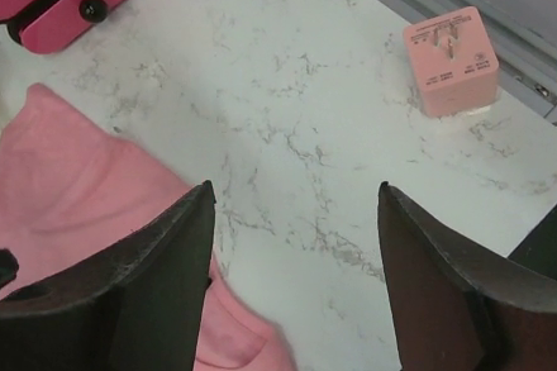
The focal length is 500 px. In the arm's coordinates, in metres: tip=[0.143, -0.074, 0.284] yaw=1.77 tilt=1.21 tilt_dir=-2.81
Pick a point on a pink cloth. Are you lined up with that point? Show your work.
Pink cloth: at (76, 188)
Spot straight below the gripper: (408, 256)
Gap right in the picture ≈ -0.331 m
Gap up in the picture ≈ 0.077 m
Picture right, in the arm's axes = (cos(yaw), sin(yaw)) = (cos(1.77), sin(1.77)) = (-0.198, 0.980)
Picture up, in the arm's axes = (-sin(yaw), cos(yaw)) = (-0.980, -0.198)
Move = gap right × picture right + gap up × picture up = -0.331 × (-0.198, 0.980) + 0.077 × (-0.980, -0.198) = (-0.010, -0.340) m
New position = tip + move = (0.143, -0.074) + (-0.010, -0.340) = (0.133, -0.414) m
Distance to move = √((-0.010)² + (-0.340)²) = 0.340 m
Lined up (within 0.02 m)? 0.340 ≥ 0.02, so no
